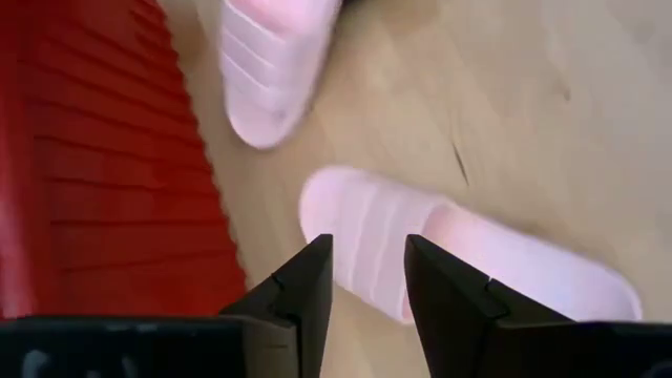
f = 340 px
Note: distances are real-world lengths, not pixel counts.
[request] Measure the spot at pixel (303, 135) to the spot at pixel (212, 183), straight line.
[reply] roughly 12.2 centimetres
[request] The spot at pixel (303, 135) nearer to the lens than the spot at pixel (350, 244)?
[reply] no
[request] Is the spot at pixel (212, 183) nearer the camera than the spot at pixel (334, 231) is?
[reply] no
